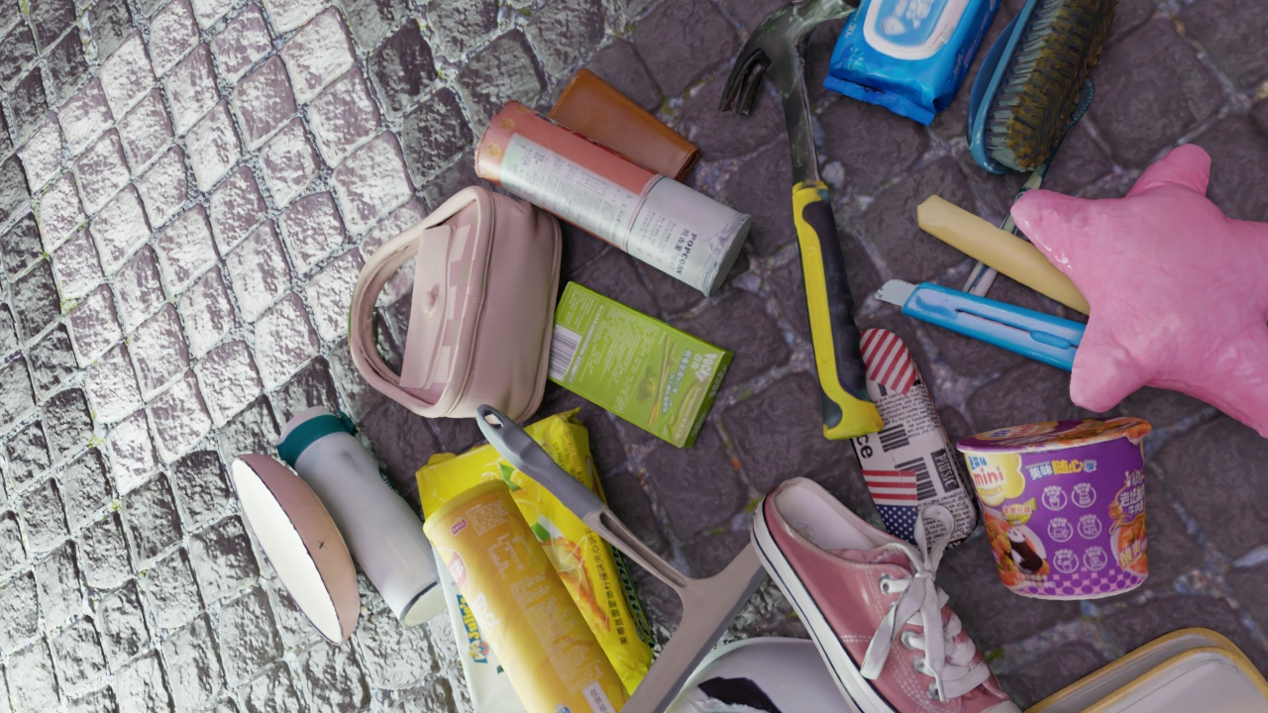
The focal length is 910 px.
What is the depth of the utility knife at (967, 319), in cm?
62.8
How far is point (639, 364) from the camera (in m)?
0.736
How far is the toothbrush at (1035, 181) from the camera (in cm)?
63.6
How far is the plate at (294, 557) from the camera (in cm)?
81.9
